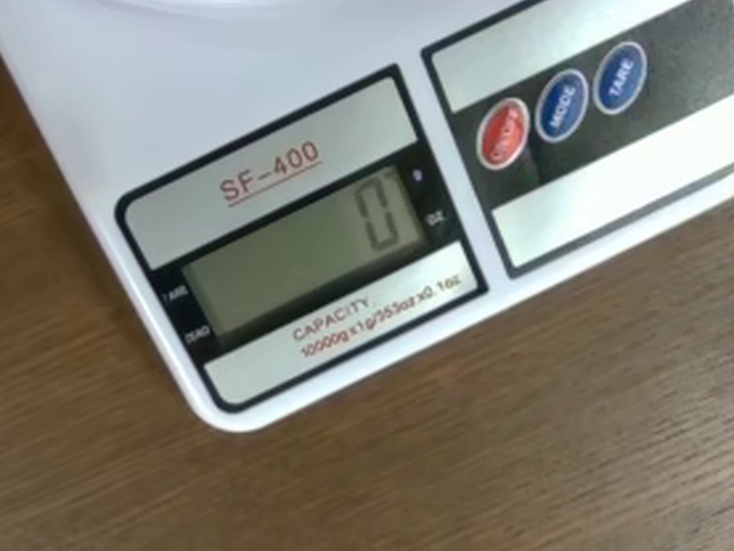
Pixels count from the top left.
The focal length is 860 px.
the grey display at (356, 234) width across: 2 centimetres
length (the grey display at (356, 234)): 5 centimetres
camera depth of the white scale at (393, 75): 18 centimetres
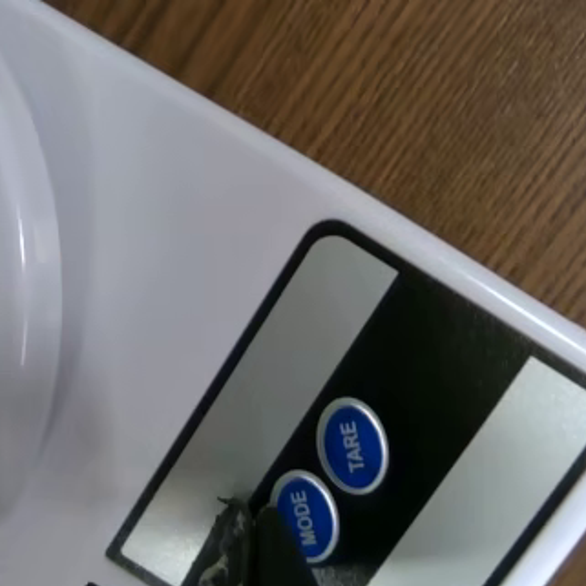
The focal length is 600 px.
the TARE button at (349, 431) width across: 1 centimetre
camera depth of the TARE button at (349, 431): 9 centimetres
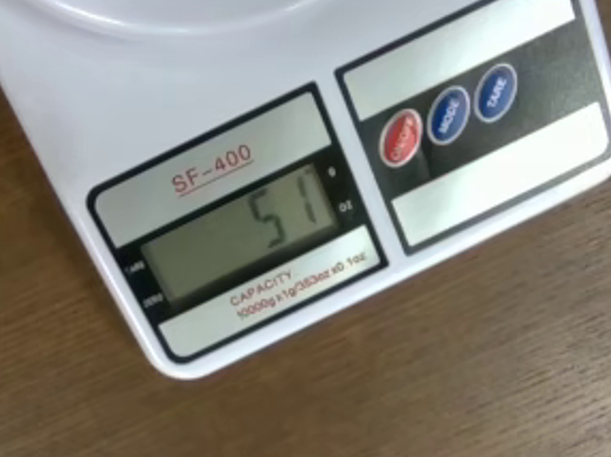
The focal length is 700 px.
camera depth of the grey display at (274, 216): 19 centimetres
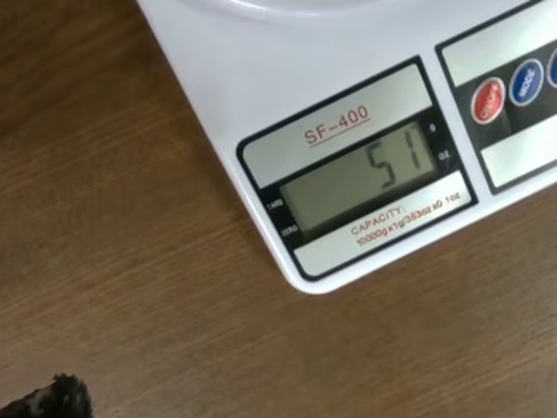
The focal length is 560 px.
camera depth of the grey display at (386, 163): 19 centimetres
